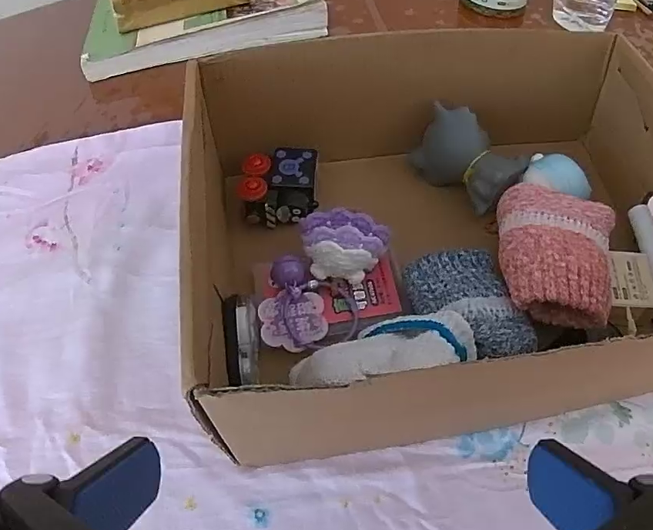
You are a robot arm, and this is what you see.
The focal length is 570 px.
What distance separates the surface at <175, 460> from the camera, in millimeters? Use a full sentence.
In camera coordinates, the surface at <175, 460> has a depth of 288 millimeters.
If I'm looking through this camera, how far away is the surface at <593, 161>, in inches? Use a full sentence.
The camera is separated from the surface at <593, 161> by 15.8 inches.
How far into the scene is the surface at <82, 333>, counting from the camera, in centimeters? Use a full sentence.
The surface at <82, 333> is at a depth of 33.3 centimeters.
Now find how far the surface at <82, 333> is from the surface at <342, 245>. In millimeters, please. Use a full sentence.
The straight-line distance between the surface at <342, 245> and the surface at <82, 333> is 170 millimeters.
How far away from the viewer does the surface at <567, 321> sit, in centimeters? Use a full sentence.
The distance from the camera to the surface at <567, 321> is 29.3 centimeters.
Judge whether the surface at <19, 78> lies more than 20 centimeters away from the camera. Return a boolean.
True
